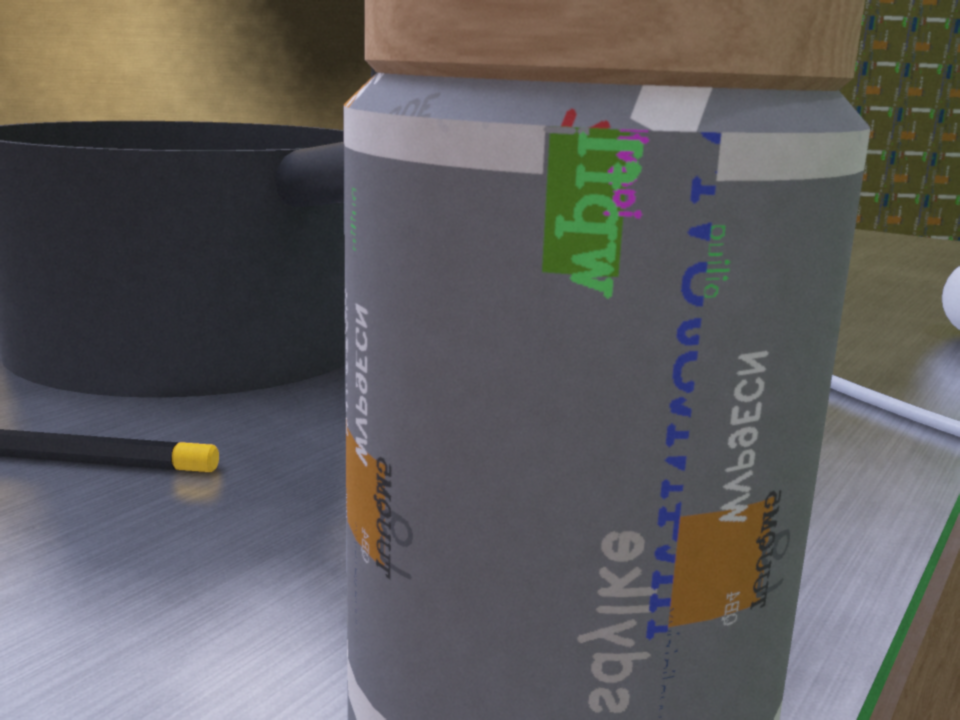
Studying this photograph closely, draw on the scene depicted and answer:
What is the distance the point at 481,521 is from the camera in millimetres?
135

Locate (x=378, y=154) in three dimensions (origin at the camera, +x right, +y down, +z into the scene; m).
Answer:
(-0.014, -0.029, 0.133)

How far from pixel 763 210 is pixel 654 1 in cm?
3.0

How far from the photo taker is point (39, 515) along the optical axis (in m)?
0.274

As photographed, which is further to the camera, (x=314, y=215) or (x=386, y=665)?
(x=314, y=215)

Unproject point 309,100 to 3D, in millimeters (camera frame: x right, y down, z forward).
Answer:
(-99, -151, 554)

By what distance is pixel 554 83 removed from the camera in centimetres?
12.0

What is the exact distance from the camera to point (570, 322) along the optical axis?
0.123 m

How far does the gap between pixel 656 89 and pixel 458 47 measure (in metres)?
0.026

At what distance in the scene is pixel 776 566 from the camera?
0.146 m

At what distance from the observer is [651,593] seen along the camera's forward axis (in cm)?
13.5

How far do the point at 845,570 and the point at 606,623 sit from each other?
15.1cm

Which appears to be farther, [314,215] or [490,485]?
[314,215]

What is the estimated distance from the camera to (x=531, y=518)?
5.22 inches

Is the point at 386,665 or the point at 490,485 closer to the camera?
the point at 490,485

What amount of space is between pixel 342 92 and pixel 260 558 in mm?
361

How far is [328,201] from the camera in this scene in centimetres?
35.5
